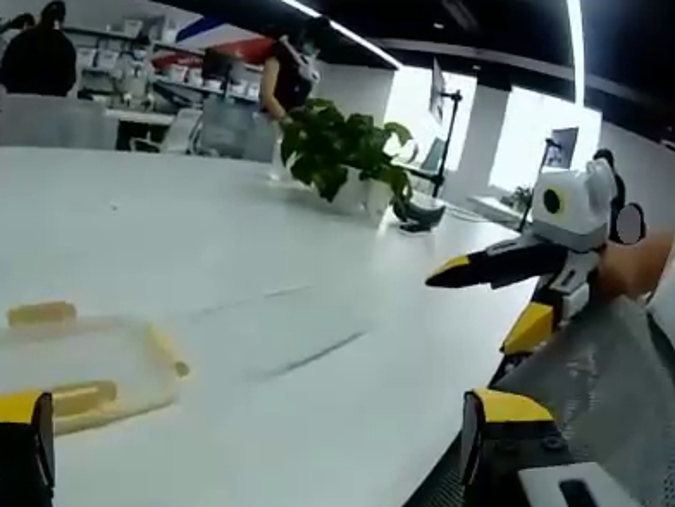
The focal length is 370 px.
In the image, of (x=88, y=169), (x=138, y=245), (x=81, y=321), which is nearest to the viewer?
(x=81, y=321)

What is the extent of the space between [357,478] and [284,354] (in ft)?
0.471

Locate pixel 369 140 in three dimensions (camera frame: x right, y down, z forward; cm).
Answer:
(8.3, -27.3, 86.3)

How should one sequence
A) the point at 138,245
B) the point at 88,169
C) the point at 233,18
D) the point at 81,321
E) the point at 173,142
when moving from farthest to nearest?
1. the point at 233,18
2. the point at 173,142
3. the point at 88,169
4. the point at 138,245
5. the point at 81,321

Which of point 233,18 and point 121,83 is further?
point 233,18

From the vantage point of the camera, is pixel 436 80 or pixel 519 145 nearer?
pixel 436 80

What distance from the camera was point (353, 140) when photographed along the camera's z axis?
86.5 centimetres

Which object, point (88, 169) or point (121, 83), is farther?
point (121, 83)

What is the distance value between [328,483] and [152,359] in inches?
6.60

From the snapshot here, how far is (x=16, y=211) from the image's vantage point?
0.397 meters

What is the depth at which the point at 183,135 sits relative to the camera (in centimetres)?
267.6

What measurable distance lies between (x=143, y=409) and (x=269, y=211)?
0.603 meters

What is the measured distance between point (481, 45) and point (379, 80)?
5.985 ft

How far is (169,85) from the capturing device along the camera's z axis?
12.359ft

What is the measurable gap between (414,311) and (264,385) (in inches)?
10.81

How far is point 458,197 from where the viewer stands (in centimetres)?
510.8

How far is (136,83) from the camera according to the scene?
11.955ft

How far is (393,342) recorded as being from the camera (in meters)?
0.406

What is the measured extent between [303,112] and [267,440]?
33.17 inches

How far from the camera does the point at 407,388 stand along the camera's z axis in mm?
330

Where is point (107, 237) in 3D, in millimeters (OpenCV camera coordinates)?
(-312, -18, 428)

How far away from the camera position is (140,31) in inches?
149.36

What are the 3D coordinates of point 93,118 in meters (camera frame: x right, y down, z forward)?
(-0.931, -0.521, 1.113)
